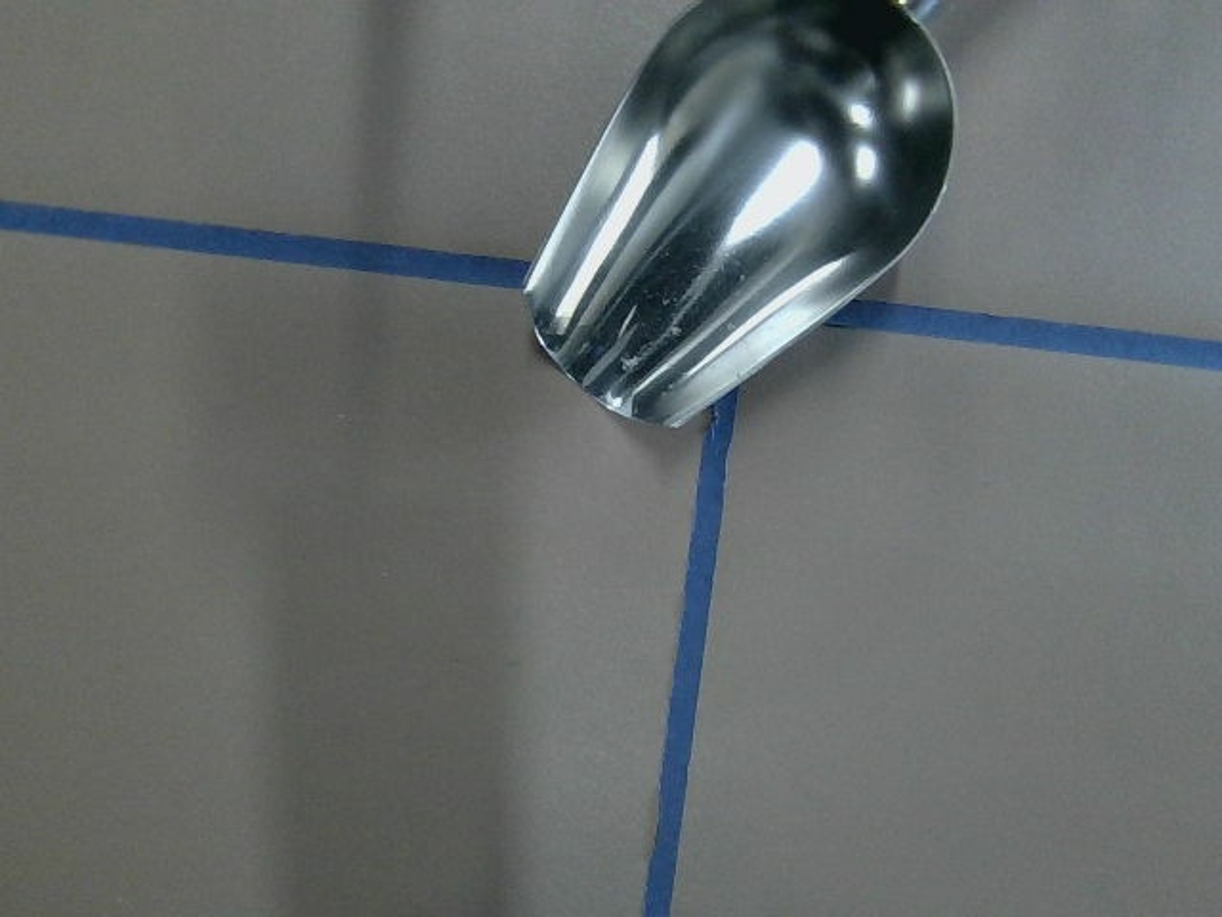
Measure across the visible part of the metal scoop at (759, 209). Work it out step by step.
True span ≈ 9.4 cm
Opposite edges: (617, 108), (868, 287)
Span in the image = sqrt((868 - 617)^2 + (287 - 108)^2) = 308 px
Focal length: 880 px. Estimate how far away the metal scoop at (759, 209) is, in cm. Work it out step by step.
Distance = focal length * true span / span in the image = 880 * 9.4 / 308 = 26.9 cm
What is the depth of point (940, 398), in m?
0.307
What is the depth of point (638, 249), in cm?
28.8
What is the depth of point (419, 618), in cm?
31.8
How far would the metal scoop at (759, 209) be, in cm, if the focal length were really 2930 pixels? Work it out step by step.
Distance = focal length * true span / span in the image = 2930 * 9.4 / 308 = 89.4 cm
